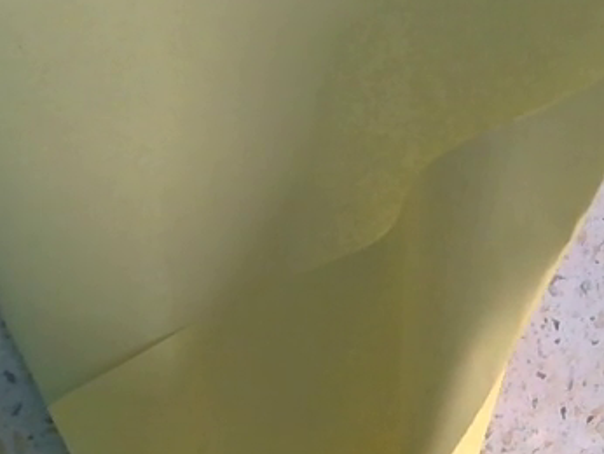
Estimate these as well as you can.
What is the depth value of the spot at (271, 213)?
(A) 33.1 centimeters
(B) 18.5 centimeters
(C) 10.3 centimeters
C
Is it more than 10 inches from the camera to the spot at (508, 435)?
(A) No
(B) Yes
A
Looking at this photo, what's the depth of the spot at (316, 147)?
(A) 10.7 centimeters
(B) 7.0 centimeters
A
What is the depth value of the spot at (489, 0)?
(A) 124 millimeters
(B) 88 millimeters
A
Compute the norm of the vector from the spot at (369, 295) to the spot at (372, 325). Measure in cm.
0.5 centimeters
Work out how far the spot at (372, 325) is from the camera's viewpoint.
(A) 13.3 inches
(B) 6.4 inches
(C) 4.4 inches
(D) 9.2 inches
C
